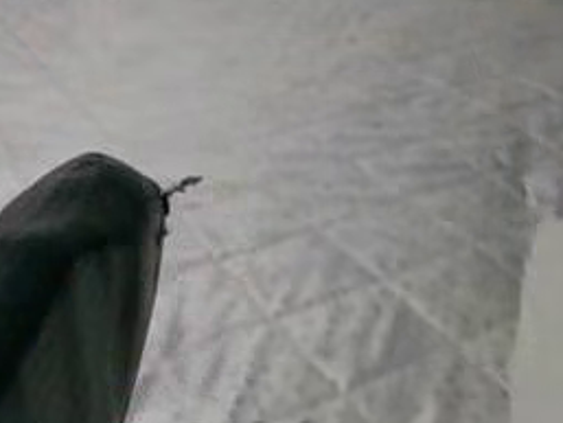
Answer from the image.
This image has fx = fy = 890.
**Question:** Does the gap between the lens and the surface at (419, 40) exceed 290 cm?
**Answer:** no

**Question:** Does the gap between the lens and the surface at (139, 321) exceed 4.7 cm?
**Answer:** yes

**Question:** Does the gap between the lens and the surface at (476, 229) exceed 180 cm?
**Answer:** no

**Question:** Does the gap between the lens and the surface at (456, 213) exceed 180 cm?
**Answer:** no

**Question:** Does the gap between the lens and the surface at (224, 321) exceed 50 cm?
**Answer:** yes

